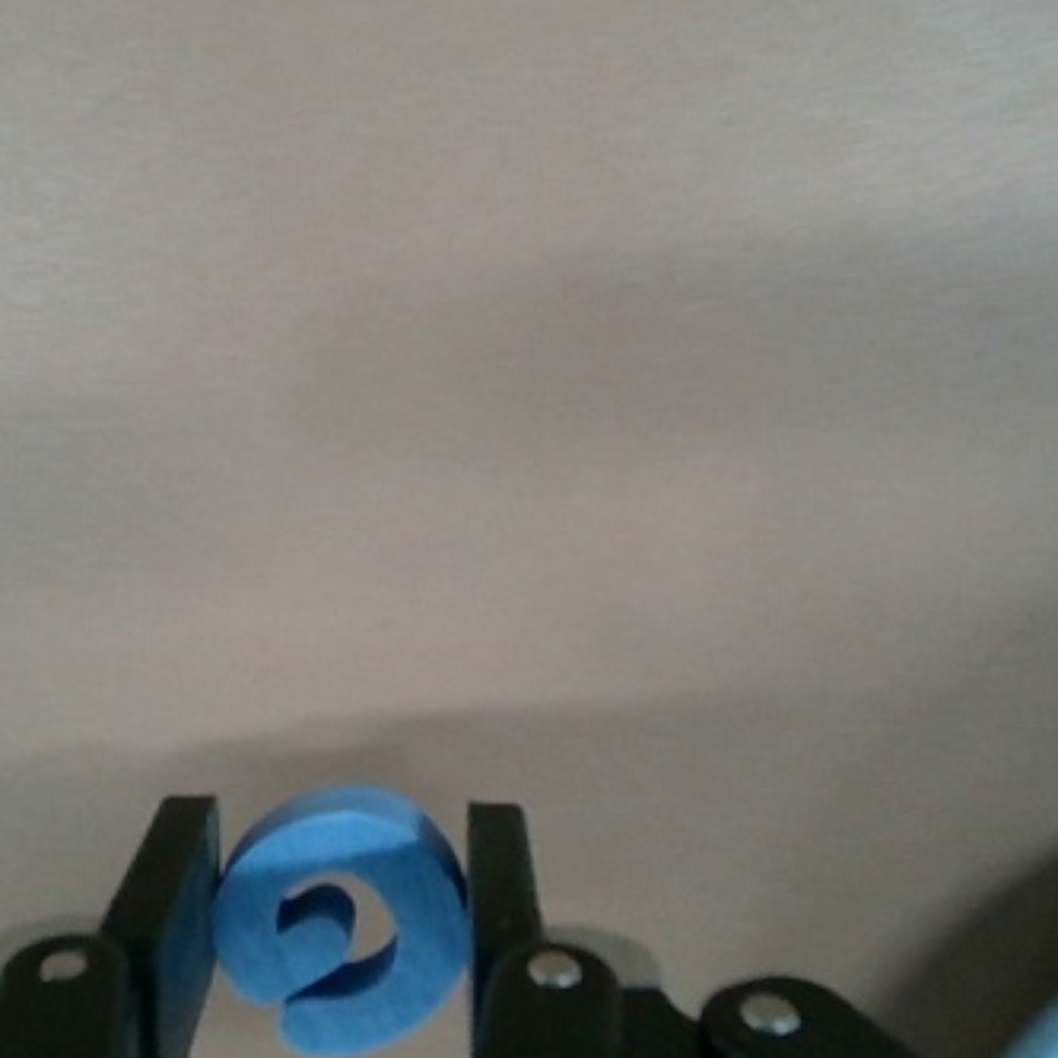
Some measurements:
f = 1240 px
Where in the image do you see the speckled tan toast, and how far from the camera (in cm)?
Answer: Speckled tan toast not found
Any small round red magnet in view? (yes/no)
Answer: No
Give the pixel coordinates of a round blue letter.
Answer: (344, 932)
